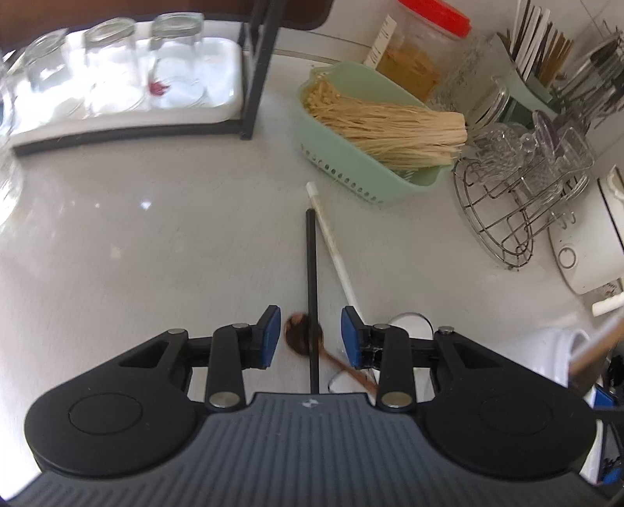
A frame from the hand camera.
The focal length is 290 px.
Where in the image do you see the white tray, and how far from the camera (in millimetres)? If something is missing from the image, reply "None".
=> <218, 59>, 274 millimetres
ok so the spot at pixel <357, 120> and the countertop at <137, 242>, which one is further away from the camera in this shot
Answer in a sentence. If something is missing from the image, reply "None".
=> Measured from the camera, the farther of the spot at pixel <357, 120> and the countertop at <137, 242> is the spot at pixel <357, 120>.
